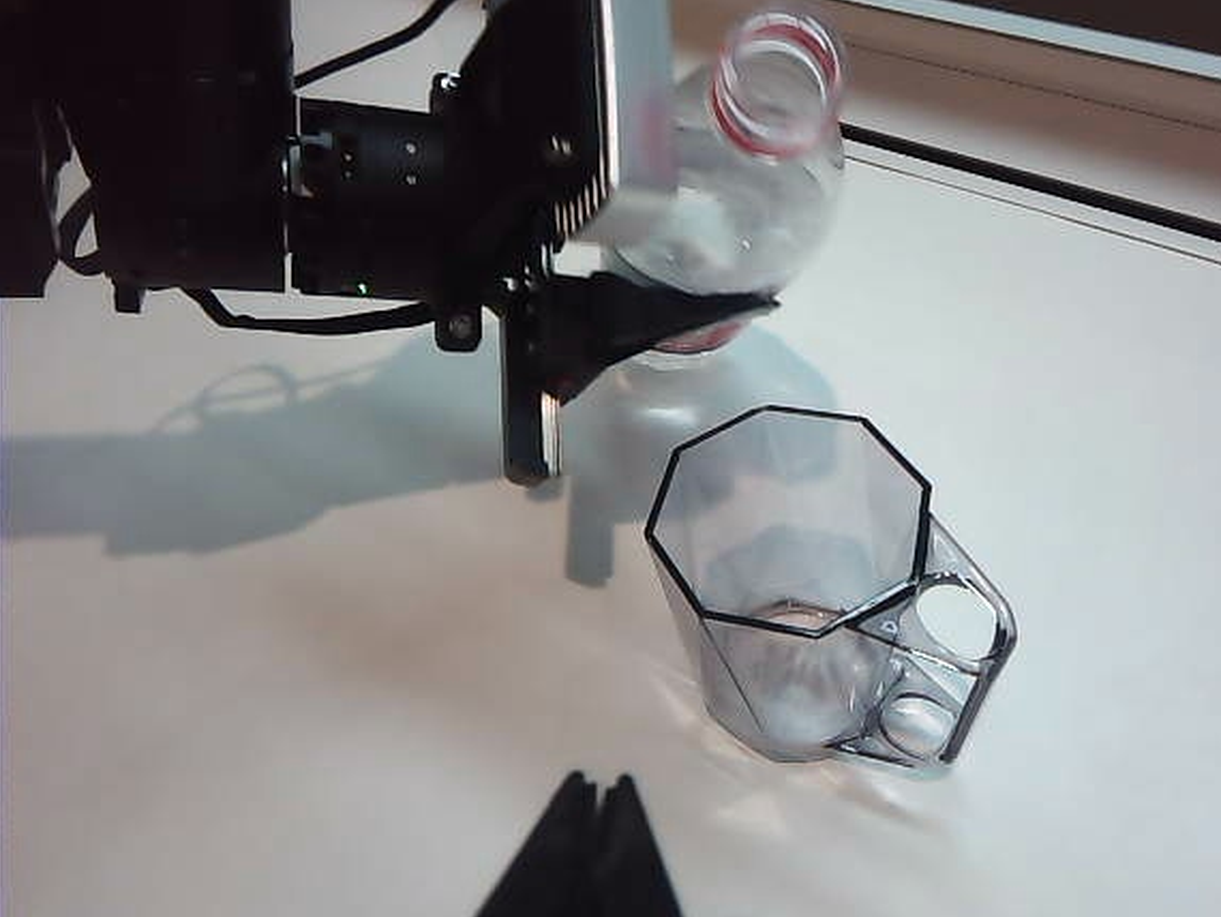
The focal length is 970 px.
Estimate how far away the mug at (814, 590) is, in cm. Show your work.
Actual size ≈ 13.1 cm
Edge pixels: (710, 431), (931, 768)
Size in pixels = √((931 − 710)² + (768 − 431)²) = 403 px
Depth = focal length × actual size / size in pixels = 970 × 13.1 / 403 = 31.5 cm
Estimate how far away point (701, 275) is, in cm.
29.5
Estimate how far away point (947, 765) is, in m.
0.329
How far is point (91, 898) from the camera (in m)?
0.327
